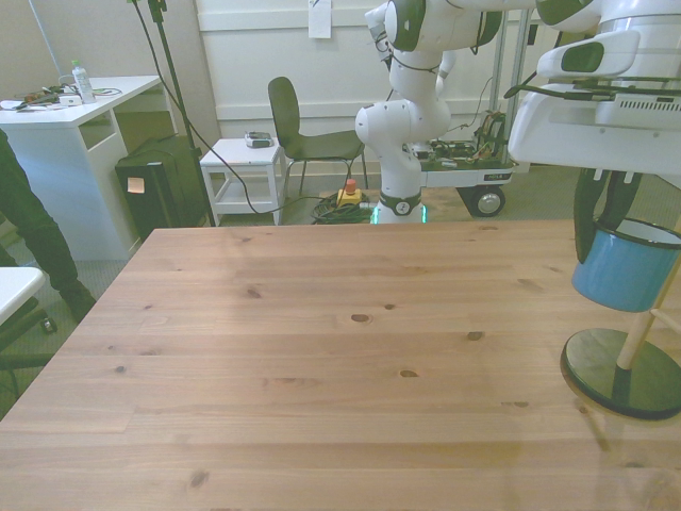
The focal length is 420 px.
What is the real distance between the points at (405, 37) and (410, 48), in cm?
2.8
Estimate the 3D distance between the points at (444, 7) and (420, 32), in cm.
5.2
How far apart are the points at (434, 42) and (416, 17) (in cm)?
6.2
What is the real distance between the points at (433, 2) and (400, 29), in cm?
6.7
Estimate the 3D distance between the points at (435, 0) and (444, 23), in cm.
4.6
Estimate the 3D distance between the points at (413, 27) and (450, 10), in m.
0.07
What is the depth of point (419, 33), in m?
0.74
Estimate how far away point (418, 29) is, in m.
0.73
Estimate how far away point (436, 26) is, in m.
0.74
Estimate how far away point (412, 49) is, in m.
0.78
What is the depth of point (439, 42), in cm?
76.4
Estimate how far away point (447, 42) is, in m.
0.77
